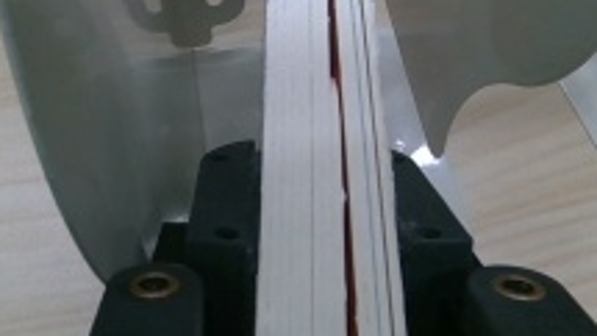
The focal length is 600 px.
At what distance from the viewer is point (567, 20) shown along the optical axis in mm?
113

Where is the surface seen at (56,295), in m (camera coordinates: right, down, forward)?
(-0.079, 0.042, 0.191)

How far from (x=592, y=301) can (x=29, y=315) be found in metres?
0.181

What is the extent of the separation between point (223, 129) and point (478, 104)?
9.7 cm

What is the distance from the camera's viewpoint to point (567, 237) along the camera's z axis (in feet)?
0.689

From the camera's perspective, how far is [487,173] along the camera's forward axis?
220 mm

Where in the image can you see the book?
[317,109]

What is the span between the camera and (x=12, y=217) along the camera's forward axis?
0.203 m

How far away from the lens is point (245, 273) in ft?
0.258

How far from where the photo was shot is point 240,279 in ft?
0.258

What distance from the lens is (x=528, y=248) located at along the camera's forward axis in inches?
8.17

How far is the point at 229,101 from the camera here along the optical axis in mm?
228

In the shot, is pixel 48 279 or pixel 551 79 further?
pixel 48 279

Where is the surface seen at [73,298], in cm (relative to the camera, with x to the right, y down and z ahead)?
(-7.3, 4.3, 19.1)

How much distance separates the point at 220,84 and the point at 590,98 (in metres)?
0.141

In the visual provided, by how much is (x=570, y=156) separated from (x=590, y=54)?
5.04 inches
